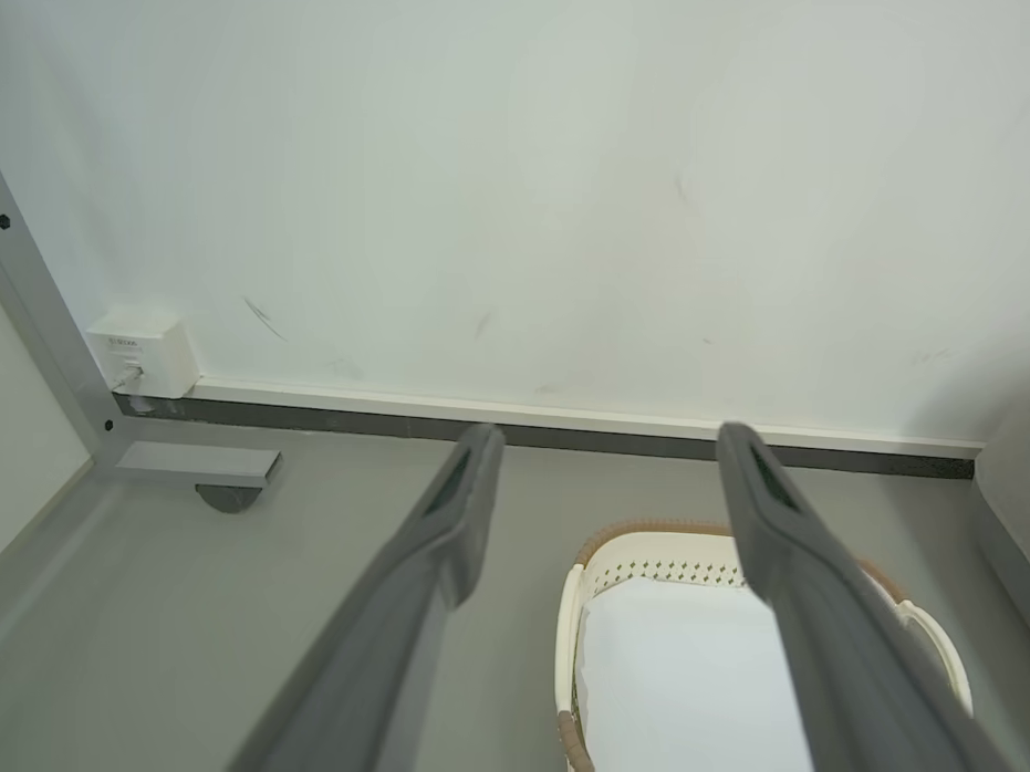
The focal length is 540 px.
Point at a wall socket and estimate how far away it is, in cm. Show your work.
Position in the image: (139, 344)
Edges: (124, 307), (162, 397)
Size in the image = sqrt((162 - 124)**2 + (397 - 307)**2) = 98 px
Real size ~ 11.7 cm
Depth = focal length * real size / size in the image = 540 * 11.7 / 98 = 64.5 cm
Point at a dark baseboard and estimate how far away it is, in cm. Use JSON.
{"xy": [233, 414], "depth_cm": 72.4}
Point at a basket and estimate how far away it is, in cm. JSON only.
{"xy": [636, 549], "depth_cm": 50.7}
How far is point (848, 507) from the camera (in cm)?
75.4
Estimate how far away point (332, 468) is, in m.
0.70
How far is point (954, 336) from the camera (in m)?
0.67
